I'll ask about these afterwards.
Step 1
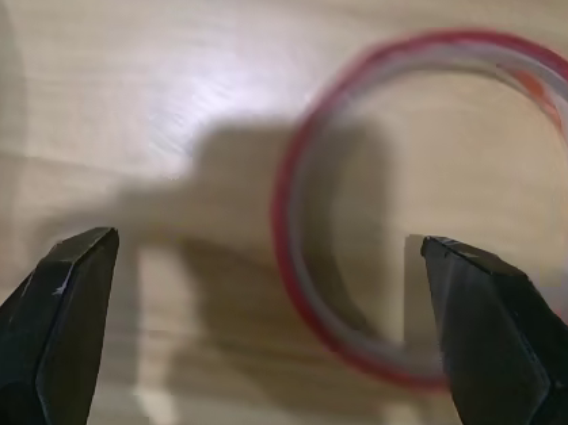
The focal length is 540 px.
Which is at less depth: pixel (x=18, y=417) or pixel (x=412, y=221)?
Pixel (x=18, y=417).
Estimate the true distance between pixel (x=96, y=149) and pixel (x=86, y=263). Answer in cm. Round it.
About 5 cm.
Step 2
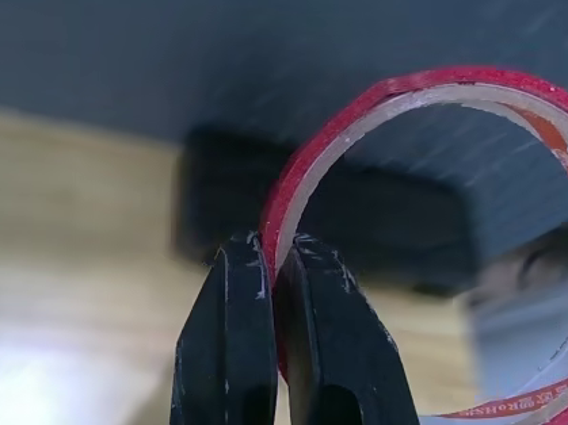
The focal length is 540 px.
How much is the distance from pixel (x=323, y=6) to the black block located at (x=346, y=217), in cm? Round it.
About 14 cm.
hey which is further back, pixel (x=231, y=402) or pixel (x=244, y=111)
Pixel (x=244, y=111).
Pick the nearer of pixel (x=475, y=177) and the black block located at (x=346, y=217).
The black block located at (x=346, y=217).
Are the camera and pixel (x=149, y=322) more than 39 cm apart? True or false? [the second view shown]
False.
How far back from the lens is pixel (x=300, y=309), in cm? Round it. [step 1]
About 15 cm.
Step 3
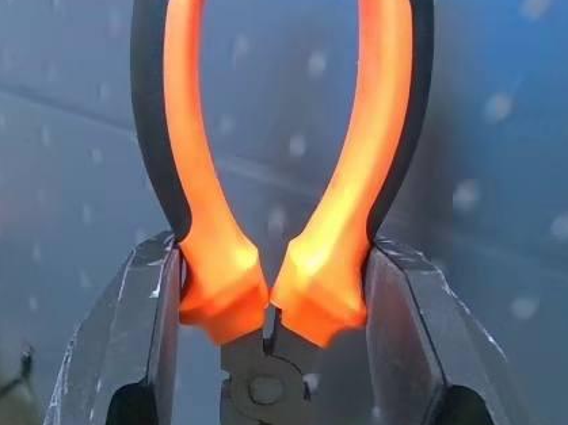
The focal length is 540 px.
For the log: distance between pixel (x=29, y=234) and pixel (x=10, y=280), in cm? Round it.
About 3 cm.
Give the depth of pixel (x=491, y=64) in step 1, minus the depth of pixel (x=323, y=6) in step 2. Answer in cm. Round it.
-10 cm.
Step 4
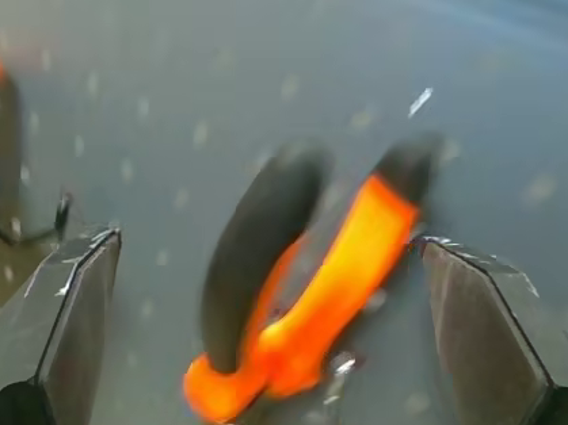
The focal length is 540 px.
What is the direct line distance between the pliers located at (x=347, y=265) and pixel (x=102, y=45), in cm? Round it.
About 12 cm.
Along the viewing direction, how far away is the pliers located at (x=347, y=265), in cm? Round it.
About 16 cm.
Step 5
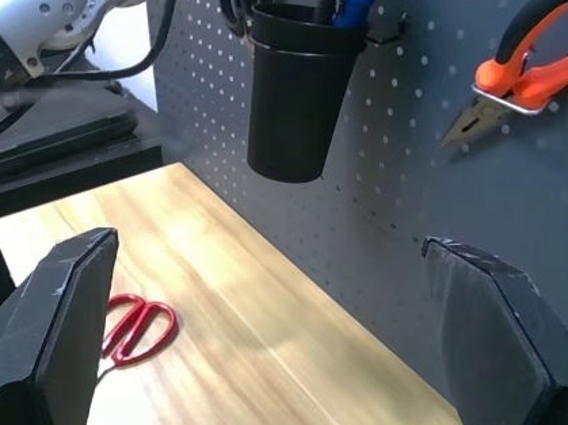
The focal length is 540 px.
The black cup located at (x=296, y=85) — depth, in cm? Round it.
About 36 cm.
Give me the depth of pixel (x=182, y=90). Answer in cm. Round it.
About 74 cm.
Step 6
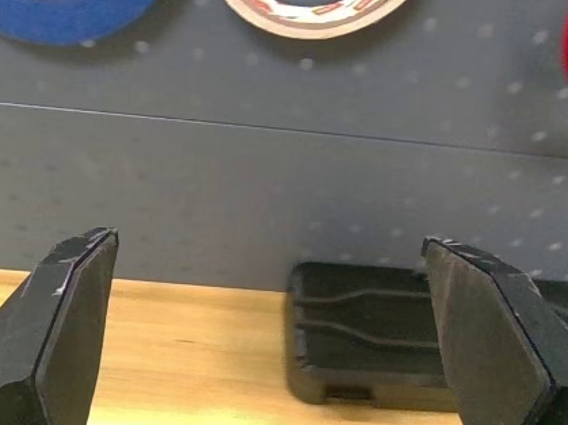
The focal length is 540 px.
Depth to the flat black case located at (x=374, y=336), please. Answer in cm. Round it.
About 30 cm.
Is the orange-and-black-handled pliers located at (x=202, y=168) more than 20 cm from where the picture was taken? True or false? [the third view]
False.
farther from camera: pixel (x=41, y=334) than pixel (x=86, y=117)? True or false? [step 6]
False.
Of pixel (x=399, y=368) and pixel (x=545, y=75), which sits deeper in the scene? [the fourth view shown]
Pixel (x=399, y=368).
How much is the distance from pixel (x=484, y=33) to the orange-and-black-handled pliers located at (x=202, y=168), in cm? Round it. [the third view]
About 9 cm.
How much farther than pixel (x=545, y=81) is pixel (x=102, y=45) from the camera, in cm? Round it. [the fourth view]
About 5 cm.
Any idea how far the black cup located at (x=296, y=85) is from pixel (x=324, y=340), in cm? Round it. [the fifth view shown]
About 28 cm.
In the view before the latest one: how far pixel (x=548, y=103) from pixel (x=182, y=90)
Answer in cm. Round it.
About 53 cm.
